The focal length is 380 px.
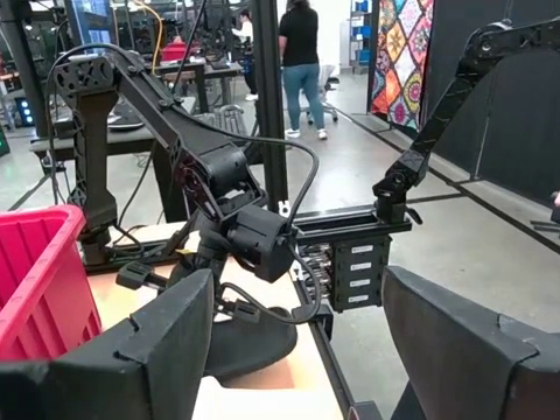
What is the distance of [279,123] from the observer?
0.663 meters

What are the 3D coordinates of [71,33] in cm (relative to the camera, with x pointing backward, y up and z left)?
(-94.9, 45.8, 54.0)

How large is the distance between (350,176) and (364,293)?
2643mm

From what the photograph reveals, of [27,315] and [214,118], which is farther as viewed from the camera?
[214,118]

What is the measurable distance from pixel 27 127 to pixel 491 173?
599.0 centimetres

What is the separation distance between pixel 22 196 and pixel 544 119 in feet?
13.459

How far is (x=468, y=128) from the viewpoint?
3.118 m

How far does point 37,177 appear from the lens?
144.37 inches

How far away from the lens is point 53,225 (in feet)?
1.656

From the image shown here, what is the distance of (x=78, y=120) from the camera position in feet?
1.773

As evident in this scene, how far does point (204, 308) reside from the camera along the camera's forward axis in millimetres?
89

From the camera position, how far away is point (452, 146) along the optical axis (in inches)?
131.97

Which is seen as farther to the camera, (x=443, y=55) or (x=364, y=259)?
(x=443, y=55)

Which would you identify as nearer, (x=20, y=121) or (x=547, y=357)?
(x=547, y=357)

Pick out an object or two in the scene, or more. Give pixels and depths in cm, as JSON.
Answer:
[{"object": "table", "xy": [257, 391], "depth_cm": 45.1}]

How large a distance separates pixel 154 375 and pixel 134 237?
2.679 ft

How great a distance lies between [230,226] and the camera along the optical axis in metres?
0.430

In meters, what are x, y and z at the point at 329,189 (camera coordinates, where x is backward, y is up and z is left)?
(-3.162, 0.168, -0.406)
